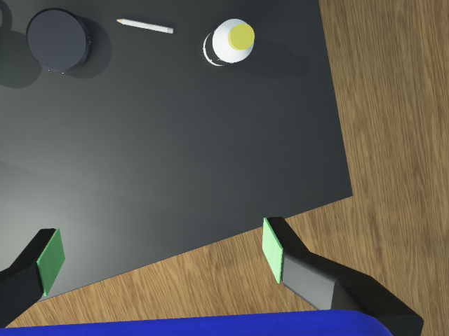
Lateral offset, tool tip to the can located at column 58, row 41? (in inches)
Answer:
About 5.9 in to the left, I think.
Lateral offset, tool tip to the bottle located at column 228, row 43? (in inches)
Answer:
About 3.0 in to the right, I think.
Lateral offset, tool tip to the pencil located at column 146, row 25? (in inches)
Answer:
About 1.2 in to the left, I think.
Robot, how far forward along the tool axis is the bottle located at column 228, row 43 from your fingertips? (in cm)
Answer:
About 30.4 cm along the axis.
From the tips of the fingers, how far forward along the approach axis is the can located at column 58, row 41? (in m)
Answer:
Roughly 0.362 m.
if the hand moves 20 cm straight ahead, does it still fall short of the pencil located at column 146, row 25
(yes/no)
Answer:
yes
